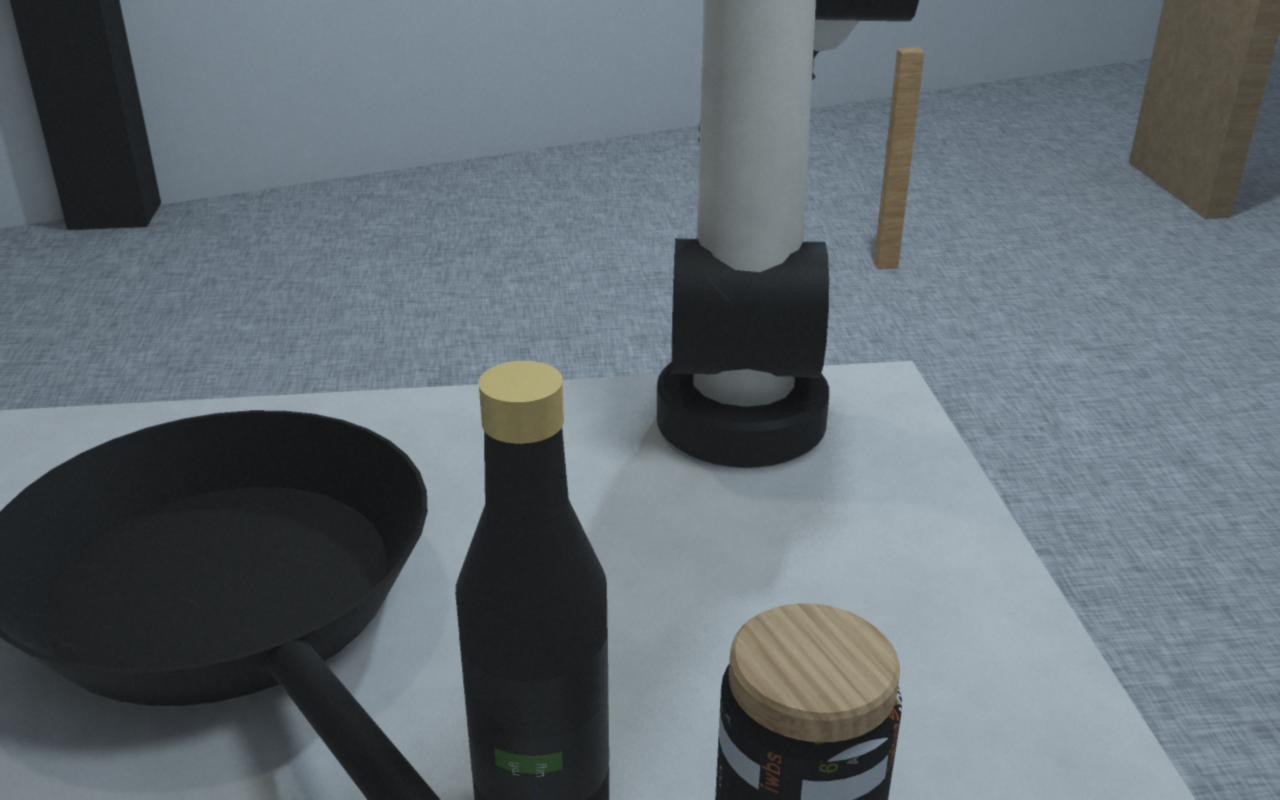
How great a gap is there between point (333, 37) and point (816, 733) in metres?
3.190

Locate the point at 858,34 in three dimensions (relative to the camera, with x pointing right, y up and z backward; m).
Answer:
(0.722, 1.207, -4.031)

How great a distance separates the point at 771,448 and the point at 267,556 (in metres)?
0.320

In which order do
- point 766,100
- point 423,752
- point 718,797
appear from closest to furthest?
point 718,797 → point 423,752 → point 766,100

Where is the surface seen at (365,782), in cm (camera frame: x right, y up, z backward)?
(-11.1, -15.5, -49.5)

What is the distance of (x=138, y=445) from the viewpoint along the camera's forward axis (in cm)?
75.4

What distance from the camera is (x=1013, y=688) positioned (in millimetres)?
630

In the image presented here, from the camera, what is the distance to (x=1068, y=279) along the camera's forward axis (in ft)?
9.581

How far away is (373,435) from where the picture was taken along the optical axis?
2.472 feet

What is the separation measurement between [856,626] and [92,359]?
241.4cm

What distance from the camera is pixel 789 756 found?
1.493 ft

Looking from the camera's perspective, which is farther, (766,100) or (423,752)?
(766,100)

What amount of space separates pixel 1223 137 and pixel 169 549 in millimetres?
3105

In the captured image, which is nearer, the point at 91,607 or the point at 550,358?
the point at 91,607

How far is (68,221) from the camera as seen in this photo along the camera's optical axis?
3.138m

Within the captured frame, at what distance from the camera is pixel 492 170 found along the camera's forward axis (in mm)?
3553

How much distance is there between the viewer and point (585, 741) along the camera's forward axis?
49.8 cm
